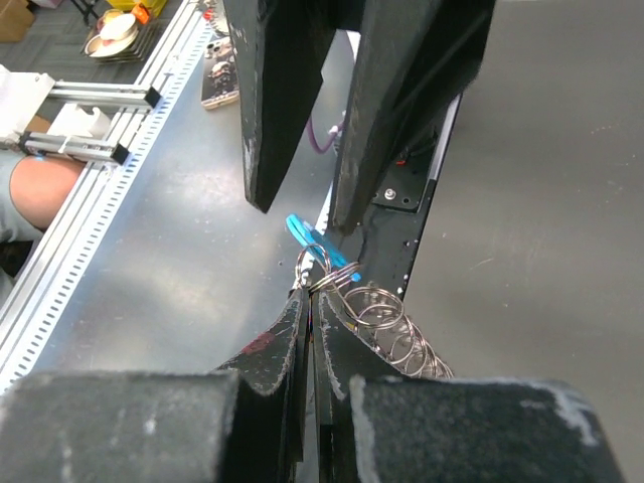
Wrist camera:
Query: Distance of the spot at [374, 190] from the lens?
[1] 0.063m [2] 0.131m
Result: 2
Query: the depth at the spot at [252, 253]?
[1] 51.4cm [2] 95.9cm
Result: 1
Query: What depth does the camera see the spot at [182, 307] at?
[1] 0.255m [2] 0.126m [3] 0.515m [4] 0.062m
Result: 3
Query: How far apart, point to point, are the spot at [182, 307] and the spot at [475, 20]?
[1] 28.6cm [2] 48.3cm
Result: 2
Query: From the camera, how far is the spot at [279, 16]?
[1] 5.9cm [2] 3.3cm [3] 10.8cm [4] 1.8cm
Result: 3
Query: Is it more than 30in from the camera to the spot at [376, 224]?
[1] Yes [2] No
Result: 2
